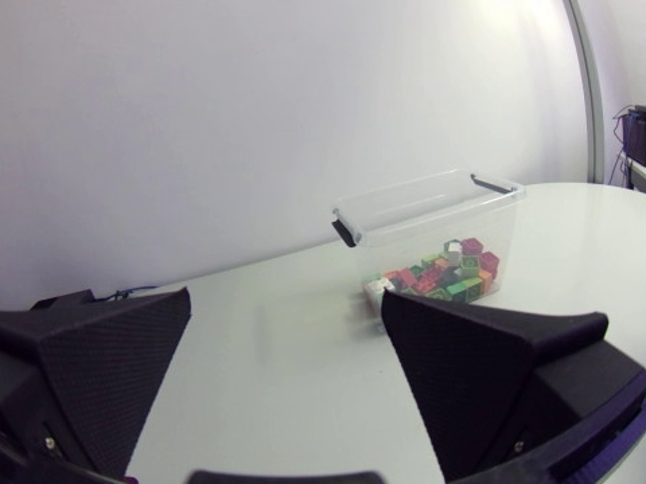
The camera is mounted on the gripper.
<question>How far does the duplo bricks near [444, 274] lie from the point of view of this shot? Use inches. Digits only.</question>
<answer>16.5</answer>
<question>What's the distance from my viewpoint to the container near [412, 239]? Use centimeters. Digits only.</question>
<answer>36.1</answer>
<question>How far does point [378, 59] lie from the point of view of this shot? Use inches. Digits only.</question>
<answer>26.6</answer>
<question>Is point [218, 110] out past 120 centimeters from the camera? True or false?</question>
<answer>False</answer>
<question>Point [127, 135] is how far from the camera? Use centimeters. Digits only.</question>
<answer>59.0</answer>
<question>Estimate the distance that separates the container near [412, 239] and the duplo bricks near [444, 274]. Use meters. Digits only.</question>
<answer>0.103</answer>
